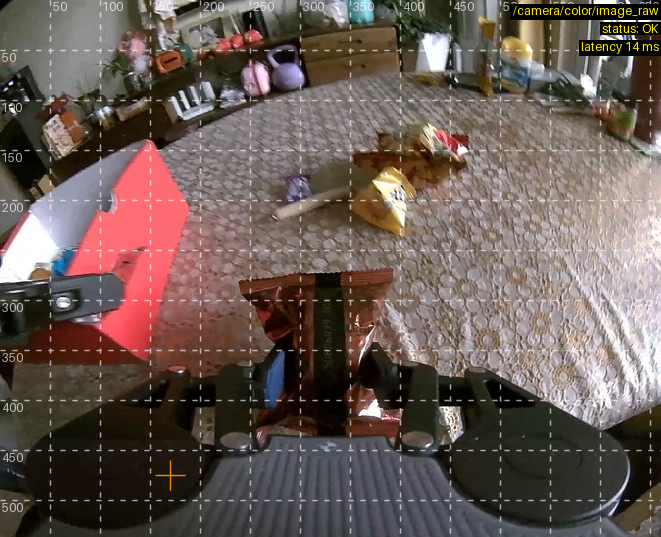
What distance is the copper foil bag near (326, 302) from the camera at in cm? Measured from the camera, the copper foil bag near (326, 302) is 13.3 cm away.
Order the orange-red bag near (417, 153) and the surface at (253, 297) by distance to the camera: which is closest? Between the orange-red bag near (417, 153) and the surface at (253, 297), the one more in the foreground is the surface at (253, 297).
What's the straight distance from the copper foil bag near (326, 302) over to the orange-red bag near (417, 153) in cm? Straight-line distance, the copper foil bag near (326, 302) to the orange-red bag near (417, 153): 18.7 cm.
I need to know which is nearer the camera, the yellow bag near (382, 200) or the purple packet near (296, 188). In the comparison between the yellow bag near (382, 200) and the purple packet near (296, 188), the closer to the camera is the yellow bag.
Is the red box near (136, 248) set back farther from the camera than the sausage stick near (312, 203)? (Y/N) N
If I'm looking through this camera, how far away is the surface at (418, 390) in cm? Along the camera's viewing axis, the surface at (418, 390) is 7.7 cm out.
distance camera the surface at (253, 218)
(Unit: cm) The range from the camera to the surface at (253, 218) is 31.9 cm.
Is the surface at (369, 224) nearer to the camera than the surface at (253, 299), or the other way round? Between the surface at (253, 299) and the surface at (369, 224), the one closer to the camera is the surface at (253, 299).
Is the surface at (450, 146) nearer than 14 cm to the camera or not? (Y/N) N
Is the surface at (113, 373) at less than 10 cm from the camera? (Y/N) N
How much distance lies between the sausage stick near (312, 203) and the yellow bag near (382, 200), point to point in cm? The Euclidean distance from the sausage stick near (312, 203) to the yellow bag near (382, 200) measures 7.8 cm.
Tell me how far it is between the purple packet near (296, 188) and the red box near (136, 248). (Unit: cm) The distance of the purple packet near (296, 188) from the red box near (136, 248) is about 17.4 cm.
